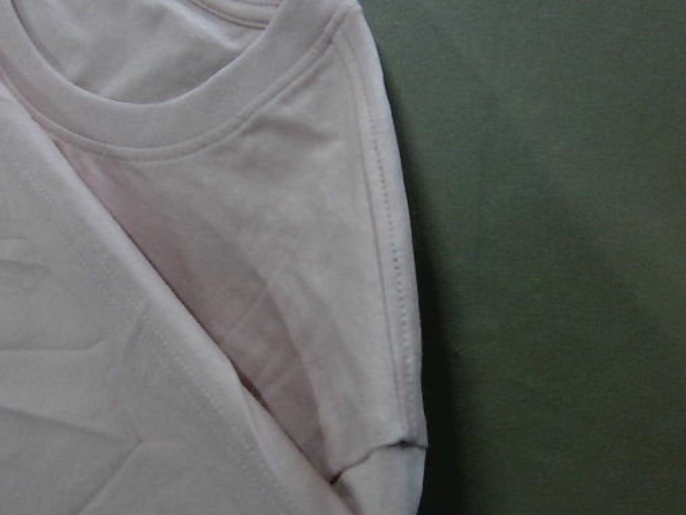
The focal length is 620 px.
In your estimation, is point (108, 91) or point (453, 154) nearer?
point (453, 154)

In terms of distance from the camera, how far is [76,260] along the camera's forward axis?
0.752ft

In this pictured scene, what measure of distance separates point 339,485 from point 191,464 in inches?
2.17

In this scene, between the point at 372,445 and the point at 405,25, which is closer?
the point at 372,445

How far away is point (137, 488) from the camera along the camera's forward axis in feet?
0.704

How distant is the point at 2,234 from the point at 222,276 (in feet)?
0.309

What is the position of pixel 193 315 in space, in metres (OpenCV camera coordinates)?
(-0.054, 0.021, 0.223)

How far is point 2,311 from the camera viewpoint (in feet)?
0.788

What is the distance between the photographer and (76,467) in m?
0.222

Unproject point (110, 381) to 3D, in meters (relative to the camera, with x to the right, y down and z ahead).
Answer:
(-0.084, 0.045, 0.223)

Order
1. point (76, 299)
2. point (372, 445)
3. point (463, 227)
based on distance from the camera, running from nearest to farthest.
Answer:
point (372, 445)
point (463, 227)
point (76, 299)

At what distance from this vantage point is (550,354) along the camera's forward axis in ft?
0.621

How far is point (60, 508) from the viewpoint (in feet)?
0.728

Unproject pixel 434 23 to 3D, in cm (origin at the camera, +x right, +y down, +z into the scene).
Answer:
(3.0, -7.6, 20.5)

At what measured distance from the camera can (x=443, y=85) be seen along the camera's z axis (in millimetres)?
203

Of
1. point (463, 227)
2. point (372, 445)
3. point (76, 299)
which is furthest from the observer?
point (76, 299)

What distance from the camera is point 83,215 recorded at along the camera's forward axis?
229 millimetres

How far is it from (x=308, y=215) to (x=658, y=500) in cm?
13.6

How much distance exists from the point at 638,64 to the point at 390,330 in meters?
0.109

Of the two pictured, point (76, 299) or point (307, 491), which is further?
point (76, 299)

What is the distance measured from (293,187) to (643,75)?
11.4 cm

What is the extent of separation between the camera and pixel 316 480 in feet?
0.611

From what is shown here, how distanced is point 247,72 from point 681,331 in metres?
0.161
